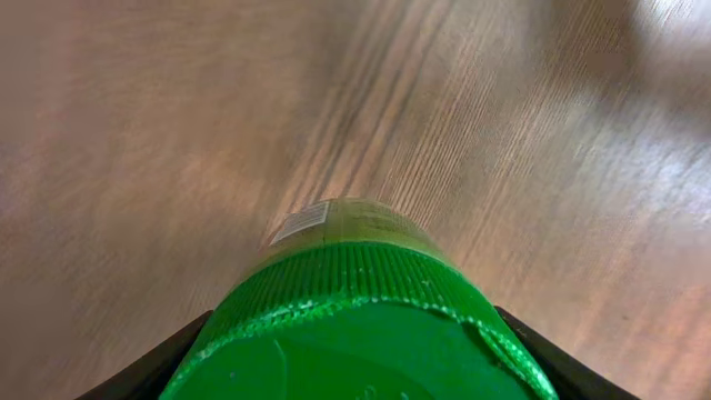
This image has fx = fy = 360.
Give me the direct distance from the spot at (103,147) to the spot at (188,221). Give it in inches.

As the crow flies, the spot at (103,147) to the spot at (188,221) is 2 inches.

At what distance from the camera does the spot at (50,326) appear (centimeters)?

From where the picture was taken, the spot at (50,326) is about 17 centimeters away.

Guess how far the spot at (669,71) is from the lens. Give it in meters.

From where the picture was taken, the spot at (669,71) is about 0.20 meters away.

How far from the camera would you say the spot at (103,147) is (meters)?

The z-distance from the camera to the spot at (103,147) is 0.16 meters.

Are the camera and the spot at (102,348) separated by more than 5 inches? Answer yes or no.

yes

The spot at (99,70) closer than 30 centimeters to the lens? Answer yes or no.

yes

